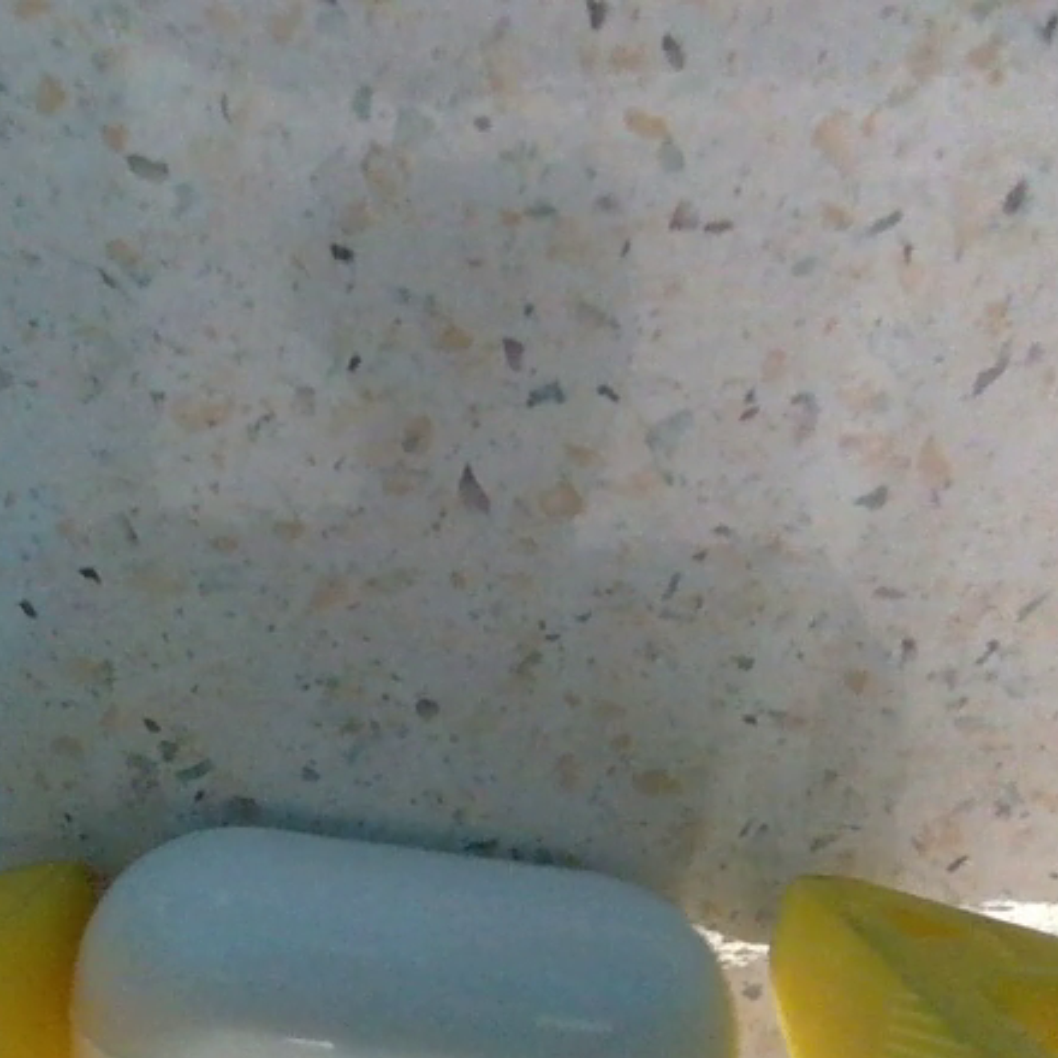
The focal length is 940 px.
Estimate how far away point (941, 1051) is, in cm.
6.5
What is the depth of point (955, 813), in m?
0.091
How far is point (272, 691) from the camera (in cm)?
8.9
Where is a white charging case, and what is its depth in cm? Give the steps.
Location: (289, 991)
Opposite edges: (75, 991), (724, 991)
Apparent size = 724 - 75 = 649 px
Real size ≈ 5.4 cm
Distance from the camera = focal length * real size / apparent size = 940 * 5.4 / 649 = 7.8 cm
